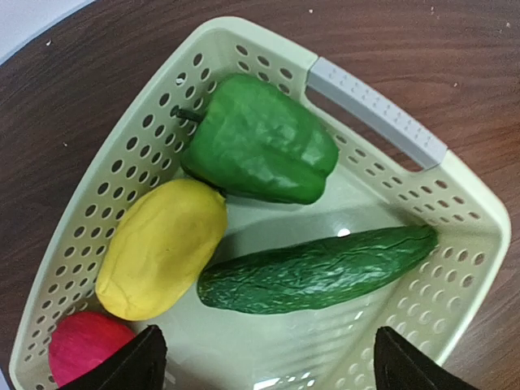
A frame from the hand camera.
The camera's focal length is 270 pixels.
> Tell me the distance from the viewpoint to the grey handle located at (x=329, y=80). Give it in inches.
~4.7 inches.
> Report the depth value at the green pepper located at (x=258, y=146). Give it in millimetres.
~135 millimetres.
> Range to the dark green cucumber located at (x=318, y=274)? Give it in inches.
~5.9 inches.
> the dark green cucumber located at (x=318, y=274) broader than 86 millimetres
No.
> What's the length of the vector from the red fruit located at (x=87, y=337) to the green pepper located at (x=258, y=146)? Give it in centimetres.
~16.2 centimetres.
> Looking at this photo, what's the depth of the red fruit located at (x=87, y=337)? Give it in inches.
~5.4 inches.
